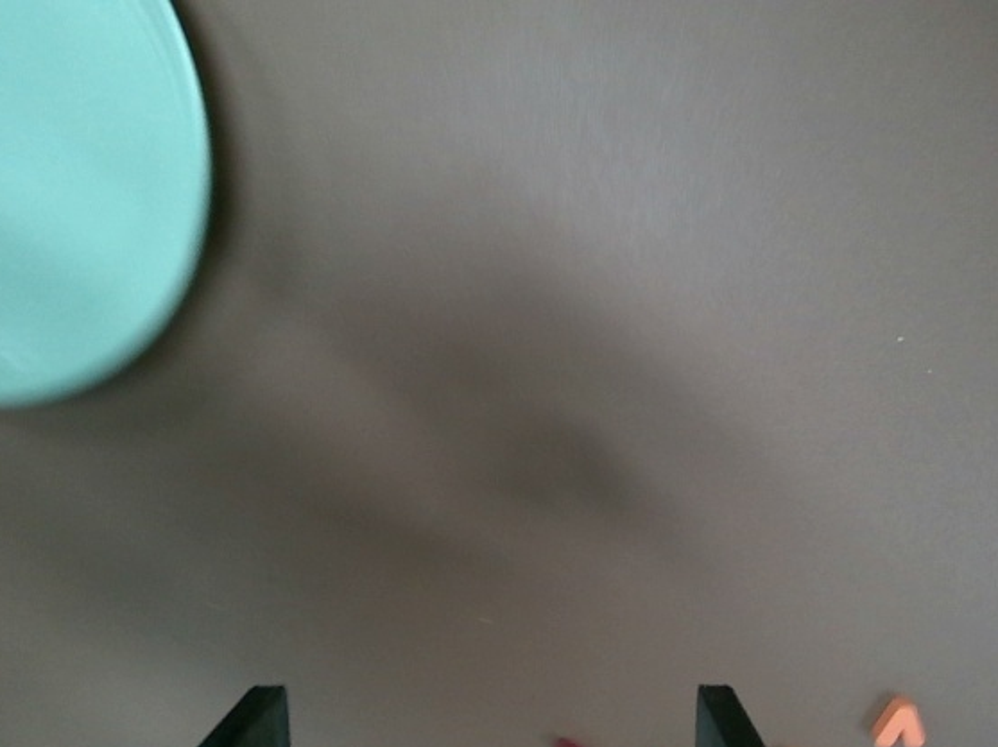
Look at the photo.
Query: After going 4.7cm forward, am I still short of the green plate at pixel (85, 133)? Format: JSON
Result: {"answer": true}
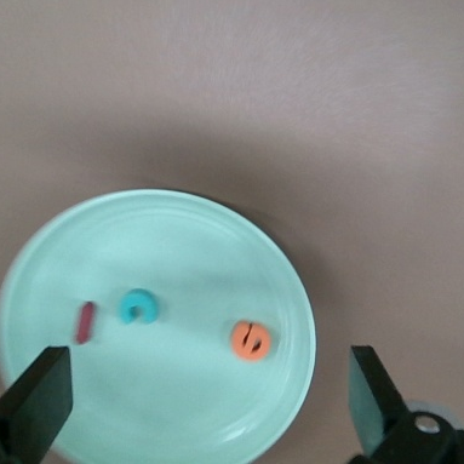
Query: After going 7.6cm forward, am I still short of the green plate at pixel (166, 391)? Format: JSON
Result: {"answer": true}
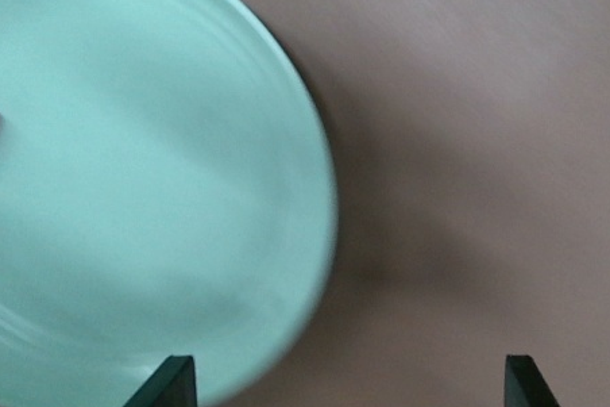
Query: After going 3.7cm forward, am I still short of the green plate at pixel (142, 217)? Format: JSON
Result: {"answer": true}
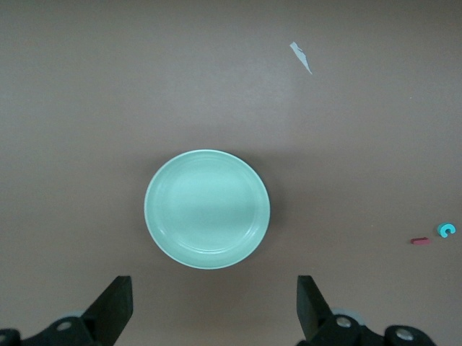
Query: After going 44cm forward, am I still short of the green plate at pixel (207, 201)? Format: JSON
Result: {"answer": false}
